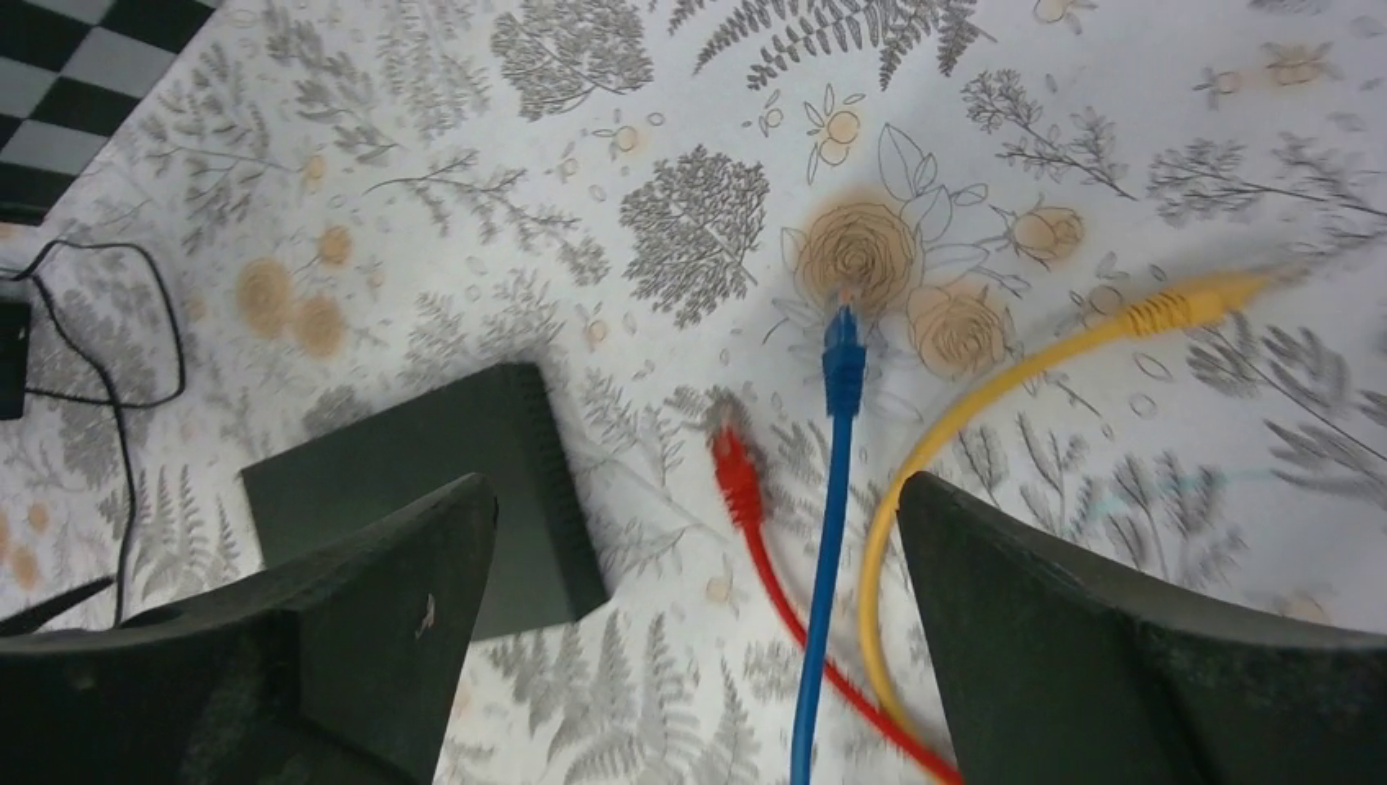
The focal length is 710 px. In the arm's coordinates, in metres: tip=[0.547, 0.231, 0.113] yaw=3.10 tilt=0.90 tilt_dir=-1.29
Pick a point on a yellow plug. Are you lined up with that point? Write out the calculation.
Yellow plug: pixel (1196, 301)
Going straight down, the gripper lands at: (810, 444)
Offset right in the image ≈ 0.108 m
Offset up in the image ≈ 0.042 m
Image right, in the arm's axes = (cos(yaw), sin(yaw)) = (cos(3.10), sin(3.10)) = (-0.999, 0.042)
Image up, in the arm's axes = (-sin(yaw), cos(yaw)) = (-0.042, -0.999)
Move = offset right × image right + offset up × image up = 0.108 × (-0.999, 0.042) + 0.042 × (-0.042, -0.999) = (-0.110, -0.037) m
New position = tip + move = (0.547, 0.231) + (-0.110, -0.037) = (0.437, 0.194) m
Distance to move = √((-0.110)² + (-0.037)²) = 0.116 m
Lined up (within 0.02 m)? 0.116 ≥ 0.02, so no
